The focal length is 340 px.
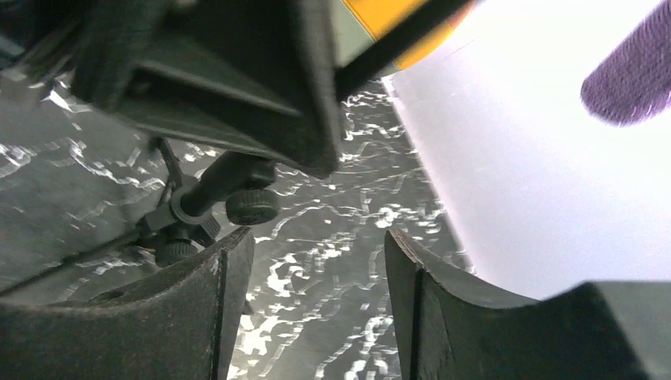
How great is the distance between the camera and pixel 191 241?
0.191 metres

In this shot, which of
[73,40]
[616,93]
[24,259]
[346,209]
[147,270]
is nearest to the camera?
[73,40]

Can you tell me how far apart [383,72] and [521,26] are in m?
0.534

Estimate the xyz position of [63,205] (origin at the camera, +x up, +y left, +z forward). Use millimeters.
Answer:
(-8, 178, 222)

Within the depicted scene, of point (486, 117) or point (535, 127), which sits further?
point (486, 117)

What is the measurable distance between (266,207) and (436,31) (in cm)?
8.7

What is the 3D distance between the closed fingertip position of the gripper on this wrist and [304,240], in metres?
0.208

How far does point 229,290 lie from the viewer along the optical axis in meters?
0.115

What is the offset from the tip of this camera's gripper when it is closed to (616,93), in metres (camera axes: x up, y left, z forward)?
(0.067, -0.145, 0.016)

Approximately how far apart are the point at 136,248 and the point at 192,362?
19.0 centimetres

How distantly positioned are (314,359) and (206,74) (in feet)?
0.933

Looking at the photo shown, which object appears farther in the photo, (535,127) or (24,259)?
(535,127)

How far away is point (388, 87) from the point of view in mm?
636

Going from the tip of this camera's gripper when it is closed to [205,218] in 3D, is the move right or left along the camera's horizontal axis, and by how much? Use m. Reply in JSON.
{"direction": "left", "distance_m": 0.064}

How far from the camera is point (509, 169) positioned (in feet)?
1.829

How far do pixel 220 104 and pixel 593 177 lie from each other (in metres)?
0.567

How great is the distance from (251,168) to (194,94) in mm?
39

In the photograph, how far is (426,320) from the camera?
8.4 centimetres

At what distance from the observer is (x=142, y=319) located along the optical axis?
0.204ft

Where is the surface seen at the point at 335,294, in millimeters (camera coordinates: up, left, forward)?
(-104, 0, 356)

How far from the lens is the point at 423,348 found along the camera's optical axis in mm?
88

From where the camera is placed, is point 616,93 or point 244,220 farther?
point 616,93

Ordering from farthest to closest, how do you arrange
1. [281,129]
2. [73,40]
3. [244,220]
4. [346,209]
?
[346,209] > [244,220] > [281,129] > [73,40]

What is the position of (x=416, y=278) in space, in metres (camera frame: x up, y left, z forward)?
(-0.023, -0.022, 0.094)

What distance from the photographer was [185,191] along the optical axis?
182 mm

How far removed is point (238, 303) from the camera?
0.415ft

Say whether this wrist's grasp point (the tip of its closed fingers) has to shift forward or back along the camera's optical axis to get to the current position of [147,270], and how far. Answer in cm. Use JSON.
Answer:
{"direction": "forward", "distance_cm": 9.3}
